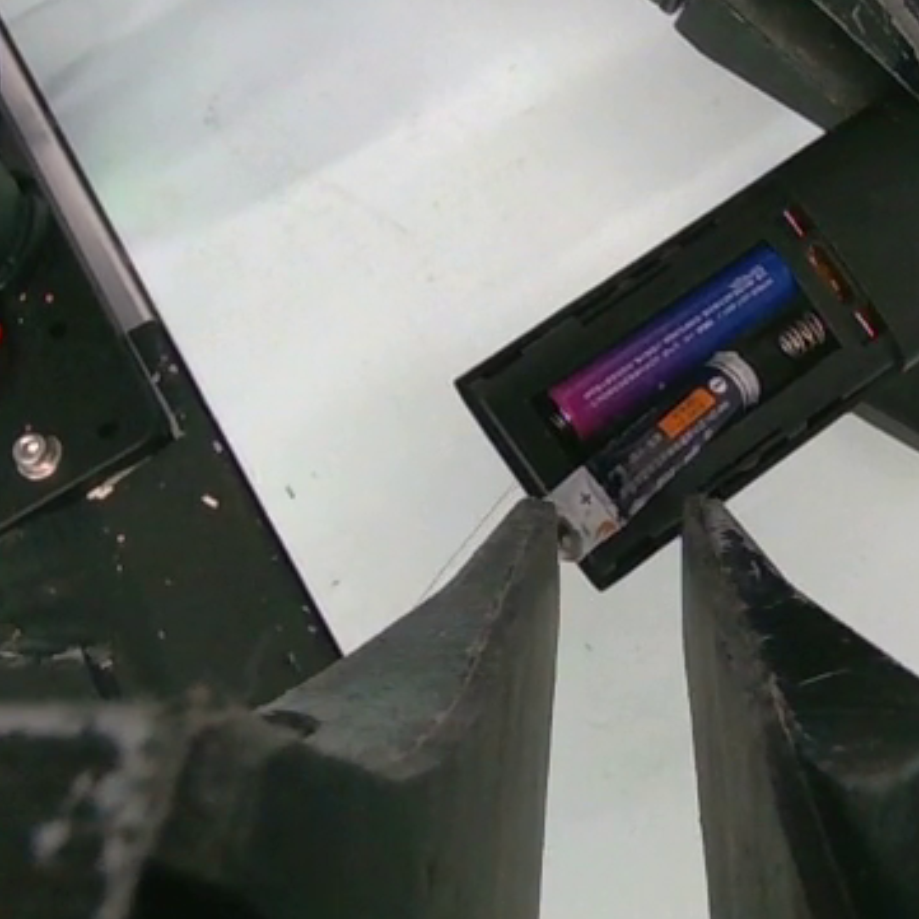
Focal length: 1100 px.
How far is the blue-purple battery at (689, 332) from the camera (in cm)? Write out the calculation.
Real size ≈ 4.3 cm
Edge pixels: (562, 421), (786, 265)
Apparent size = √((786 − 562)² + (421 − 265)²) = 273 px
Depth = focal length × real size / apparent size = 1100 × 4.3 / 273 = 17.3 cm
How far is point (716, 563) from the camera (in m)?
0.116
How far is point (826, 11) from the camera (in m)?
0.180
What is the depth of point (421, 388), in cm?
34.0
